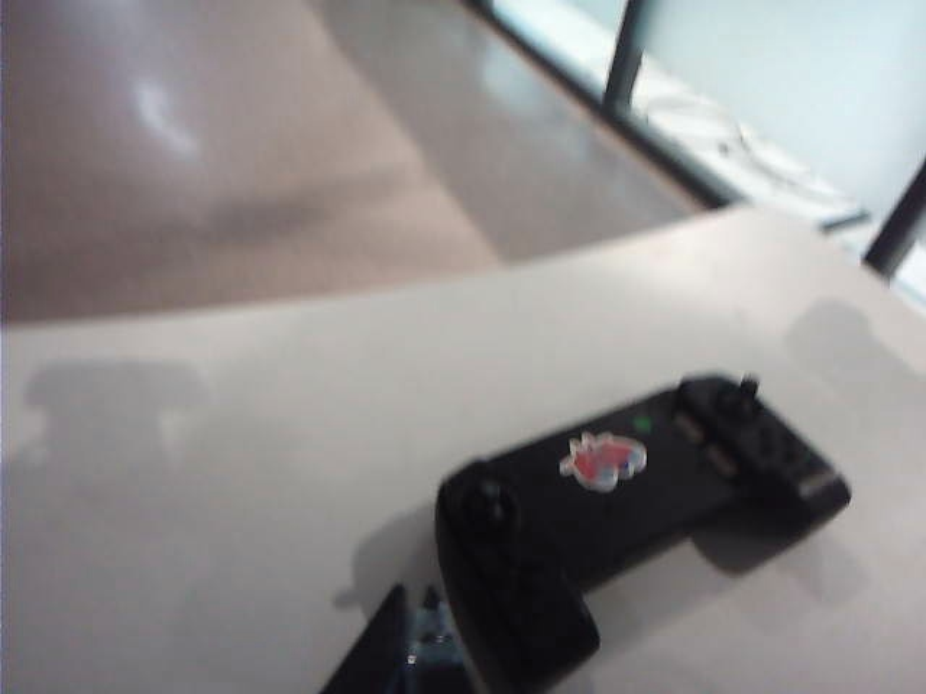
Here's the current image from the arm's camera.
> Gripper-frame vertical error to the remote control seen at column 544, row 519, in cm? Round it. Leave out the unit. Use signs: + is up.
-15
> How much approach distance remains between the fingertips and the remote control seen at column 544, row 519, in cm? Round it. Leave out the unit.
18
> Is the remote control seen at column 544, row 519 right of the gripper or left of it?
right
